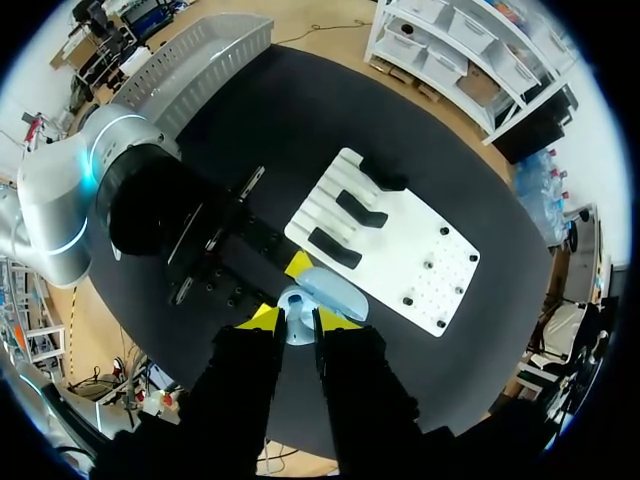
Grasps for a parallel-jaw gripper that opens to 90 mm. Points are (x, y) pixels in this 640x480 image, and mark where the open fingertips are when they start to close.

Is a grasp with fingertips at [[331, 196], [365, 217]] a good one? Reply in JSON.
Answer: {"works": false, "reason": "finger_hits_object"}

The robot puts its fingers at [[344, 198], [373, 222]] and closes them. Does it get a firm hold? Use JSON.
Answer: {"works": false, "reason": "too_narrow"}

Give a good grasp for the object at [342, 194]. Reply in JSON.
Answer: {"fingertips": [[348, 231], [370, 197]]}

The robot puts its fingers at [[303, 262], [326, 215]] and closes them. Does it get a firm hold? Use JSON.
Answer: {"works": true}

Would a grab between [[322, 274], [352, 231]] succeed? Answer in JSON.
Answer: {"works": true}

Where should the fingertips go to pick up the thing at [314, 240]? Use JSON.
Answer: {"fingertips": [[322, 262], [340, 235]]}

